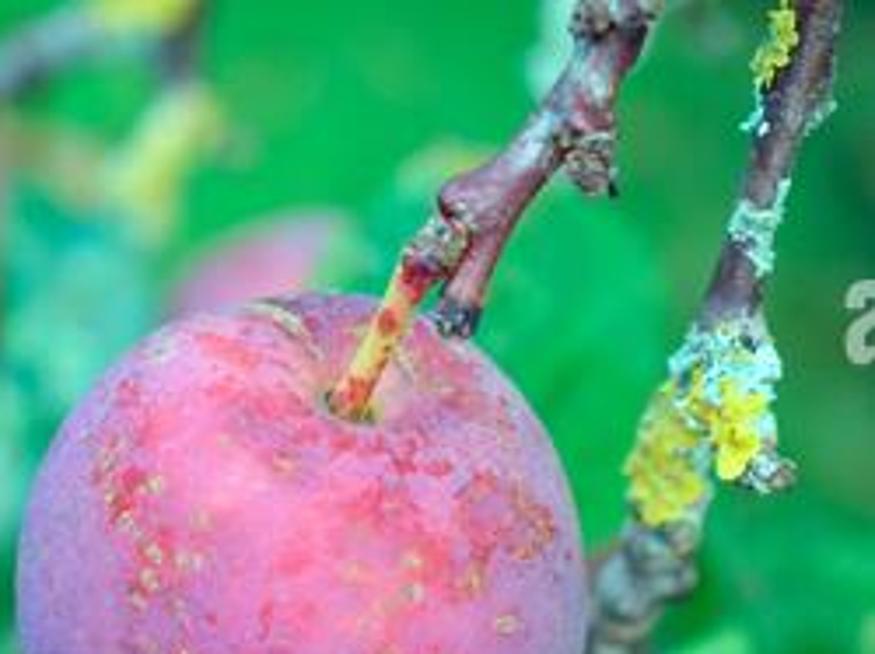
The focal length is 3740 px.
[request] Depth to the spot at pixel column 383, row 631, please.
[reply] 0.265 m
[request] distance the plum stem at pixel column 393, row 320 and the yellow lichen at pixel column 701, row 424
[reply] 0.033 m
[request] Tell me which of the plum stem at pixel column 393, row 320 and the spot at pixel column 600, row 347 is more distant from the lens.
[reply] the spot at pixel column 600, row 347
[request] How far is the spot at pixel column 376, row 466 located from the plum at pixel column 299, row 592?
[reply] 0.011 m
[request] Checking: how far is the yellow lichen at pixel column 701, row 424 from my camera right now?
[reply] 0.285 m
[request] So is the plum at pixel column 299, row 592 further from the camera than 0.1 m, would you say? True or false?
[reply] true
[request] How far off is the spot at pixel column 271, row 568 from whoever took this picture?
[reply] 0.264 m
